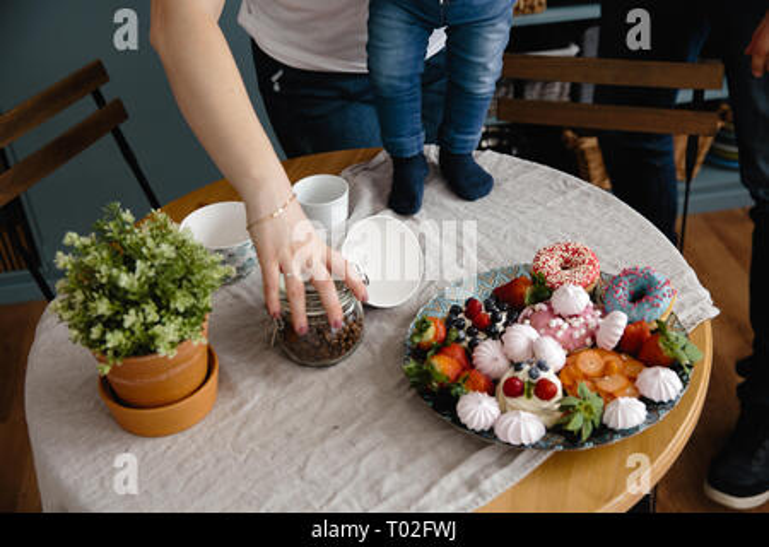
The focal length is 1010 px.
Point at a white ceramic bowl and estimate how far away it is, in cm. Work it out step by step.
Pixel: (224, 235)
Opposite edges: (202, 207), (252, 270)
Span in pixels = sqrt((252 - 202)**2 + (270 - 207)**2) = 80 px
Physical span ~ 11.6 cm
Distance from the camera = focal length * physical span / span in pixels = 1010 * 11.6 / 80 = 146.4 cm
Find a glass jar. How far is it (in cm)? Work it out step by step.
Pixel: (320, 329)
Opposite edges: (279, 344), (363, 313)
Span in pixels = sqrt((363 - 279)**2 + (344 - 313)**2) = 90 px
Physical span ~ 11.1 cm
Distance from the camera = focal length * physical span / span in pixels = 1010 * 11.1 / 90 = 124.6 cm
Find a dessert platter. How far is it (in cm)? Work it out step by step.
Pixel: (551, 351)
Opposite edges: (407, 358), (694, 347)
Span in pixels = sqrt((694 - 407)**2 + (358 - 347)**2) = 287 px
Physical span ~ 34.0 cm
Distance from the camera = focal length * physical span / span in pixels = 1010 * 34.0 / 287 = 119.7 cm
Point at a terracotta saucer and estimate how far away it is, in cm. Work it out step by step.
Pixel: (168, 412)
Opposite edges: (115, 419), (216, 394)
Span in pixels = sqrt((216 - 115)**2 + (419 - 394)**2) = 104 px
Physical span ~ 12.1 cm
Distance from the camera = focal length * physical span / span in pixels = 1010 * 12.1 / 104 = 117.5 cm
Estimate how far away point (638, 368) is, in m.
1.19
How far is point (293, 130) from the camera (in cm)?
174.9
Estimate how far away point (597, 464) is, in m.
1.14
